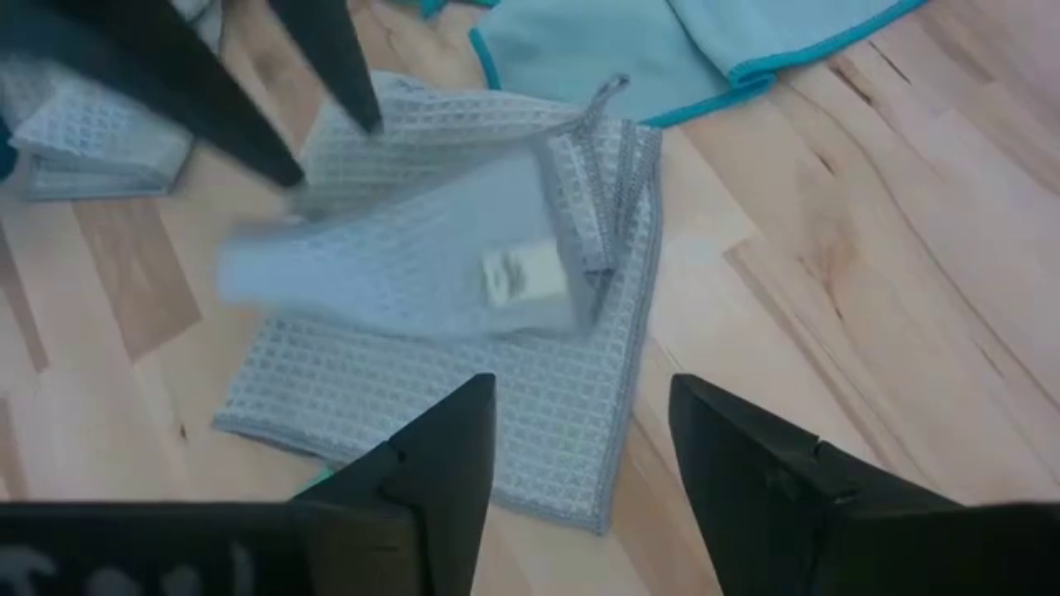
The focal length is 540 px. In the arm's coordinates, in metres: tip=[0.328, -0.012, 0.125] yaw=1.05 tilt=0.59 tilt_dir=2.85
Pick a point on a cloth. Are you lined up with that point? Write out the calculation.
Cloth: at (337, 381)
Spot straight below the gripper: (601, 407)
Offset right in the picture: about -0.130 m
Offset up in the picture: about 0.013 m
Picture right, in the arm's axes = (cos(yaw), sin(yaw)) = (cos(1.05), sin(1.05)) = (0.498, 0.867)
Picture up, in the arm's axes = (-sin(yaw), cos(yaw)) = (-0.867, 0.498)
Move = offset right * picture right + offset up * picture up = -0.130 * (0.498, 0.867) + 0.013 * (-0.867, 0.498) = (-0.076, -0.106) m
Goal = tip + move = (0.328, -0.012) + (-0.076, -0.106) = (0.252, -0.118) m
Length of the move = sqrt((-0.076)^2 + (-0.106)^2) = 0.130 m
Lined up (within 0.02 m)? 0.130 >= 0.02, so no
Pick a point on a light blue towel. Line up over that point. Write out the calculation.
Light blue towel: at (701, 50)
Spot straight below the gripper: (601, 407)
Offset right in the picture: about 0.055 m
Offset up in the picture: about 0.178 m
Picture right, in the arm's axes = (cos(yaw), sin(yaw)) = (cos(1.05), sin(1.05)) = (0.498, 0.867)
Picture up, in the arm's axes = (-sin(yaw), cos(yaw)) = (-0.867, 0.498)
Move = offset right * picture right + offset up * picture up = 0.055 * (0.498, 0.867) + 0.178 * (-0.867, 0.498) = (-0.127, 0.136) m
Goal = tip + move = (0.328, -0.012) + (-0.127, 0.136) = (0.201, 0.124) m
Length of the move = sqrt((-0.127)^2 + 0.136^2) = 0.186 m
Lined up to begin with (within 0.02 m)? 0.186 >= 0.02, so no
